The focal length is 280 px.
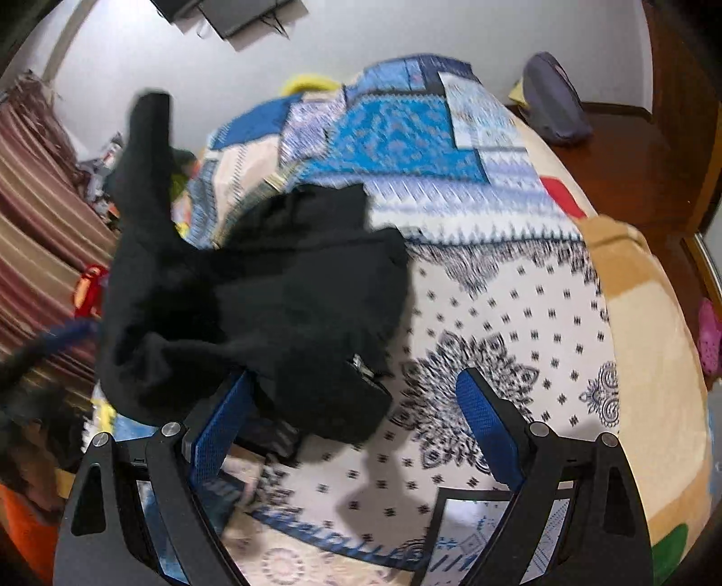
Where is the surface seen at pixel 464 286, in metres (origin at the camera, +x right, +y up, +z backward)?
(0.098, 0.010, -0.227)

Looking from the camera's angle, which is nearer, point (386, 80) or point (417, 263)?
point (417, 263)

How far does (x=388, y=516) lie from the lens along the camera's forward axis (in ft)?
0.466

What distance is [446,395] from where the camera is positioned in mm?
189

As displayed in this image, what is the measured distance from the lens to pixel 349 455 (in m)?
0.180

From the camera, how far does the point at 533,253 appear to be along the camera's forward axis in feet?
0.696

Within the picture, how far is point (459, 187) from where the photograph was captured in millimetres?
291

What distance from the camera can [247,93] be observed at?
3.531ft

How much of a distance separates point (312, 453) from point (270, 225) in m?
0.234

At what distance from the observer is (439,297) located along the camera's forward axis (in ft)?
0.755

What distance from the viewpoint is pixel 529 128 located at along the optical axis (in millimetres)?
363

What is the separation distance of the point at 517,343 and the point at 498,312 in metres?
0.032

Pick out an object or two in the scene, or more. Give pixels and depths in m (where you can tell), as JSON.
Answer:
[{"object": "bed cover", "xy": [519, 316], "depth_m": 0.195}, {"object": "grey bag", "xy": [555, 108]}]

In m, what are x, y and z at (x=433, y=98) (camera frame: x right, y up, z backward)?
(0.150, 0.365, -0.396)

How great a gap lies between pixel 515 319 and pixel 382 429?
0.444 ft

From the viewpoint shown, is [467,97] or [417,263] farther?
[467,97]

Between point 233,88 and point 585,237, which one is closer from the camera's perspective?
point 585,237

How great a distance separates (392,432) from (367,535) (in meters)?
0.080
